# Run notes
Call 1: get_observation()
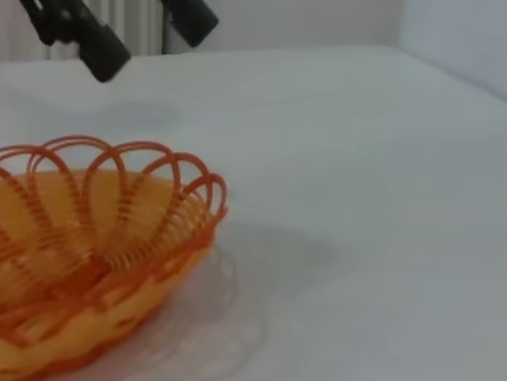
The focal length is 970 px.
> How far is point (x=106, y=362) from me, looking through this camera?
36.7 centimetres
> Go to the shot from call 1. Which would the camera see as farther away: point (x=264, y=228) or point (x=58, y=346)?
point (x=264, y=228)
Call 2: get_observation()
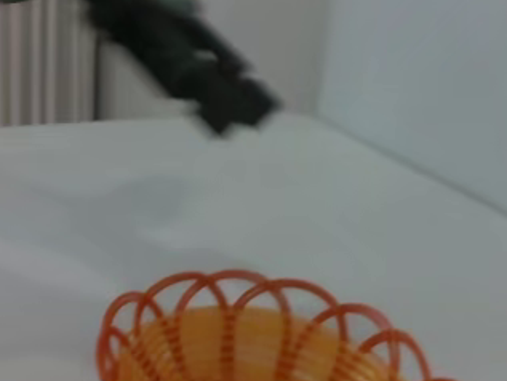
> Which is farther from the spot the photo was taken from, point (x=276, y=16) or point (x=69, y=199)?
point (x=276, y=16)
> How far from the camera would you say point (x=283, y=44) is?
107.4 centimetres
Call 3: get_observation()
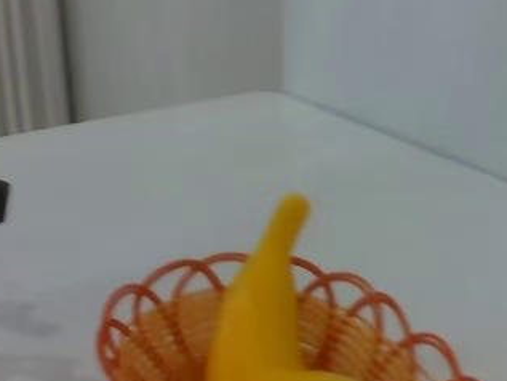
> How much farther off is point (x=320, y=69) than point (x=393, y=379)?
46.7 centimetres
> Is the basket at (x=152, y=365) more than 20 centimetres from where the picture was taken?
yes
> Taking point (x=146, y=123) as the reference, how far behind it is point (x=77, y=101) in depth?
90.2 centimetres
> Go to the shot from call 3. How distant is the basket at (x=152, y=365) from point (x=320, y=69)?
49.2 centimetres
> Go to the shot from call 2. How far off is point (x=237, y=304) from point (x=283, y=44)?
70.9 centimetres
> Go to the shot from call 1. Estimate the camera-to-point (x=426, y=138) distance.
63.0 centimetres
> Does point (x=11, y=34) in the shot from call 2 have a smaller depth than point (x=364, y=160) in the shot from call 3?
no
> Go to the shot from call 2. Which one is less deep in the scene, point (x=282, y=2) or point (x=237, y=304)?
point (x=237, y=304)
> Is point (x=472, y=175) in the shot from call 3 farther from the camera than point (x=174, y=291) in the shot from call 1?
yes
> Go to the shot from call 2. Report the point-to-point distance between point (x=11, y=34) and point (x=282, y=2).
68.1 centimetres
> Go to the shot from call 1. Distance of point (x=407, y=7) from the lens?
84.5 centimetres
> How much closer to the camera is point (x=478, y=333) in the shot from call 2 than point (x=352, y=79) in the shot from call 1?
26.2 centimetres
